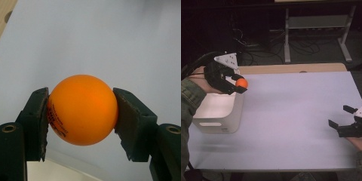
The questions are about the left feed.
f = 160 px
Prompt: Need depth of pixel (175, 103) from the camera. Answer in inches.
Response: around 13.6 in

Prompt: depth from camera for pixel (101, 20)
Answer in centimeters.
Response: around 41.9 cm

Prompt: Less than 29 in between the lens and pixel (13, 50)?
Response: yes

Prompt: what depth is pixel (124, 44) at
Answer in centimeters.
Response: around 39.3 cm

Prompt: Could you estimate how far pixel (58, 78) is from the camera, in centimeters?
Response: around 37.9 cm

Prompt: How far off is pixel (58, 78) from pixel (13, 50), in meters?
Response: around 0.156 m

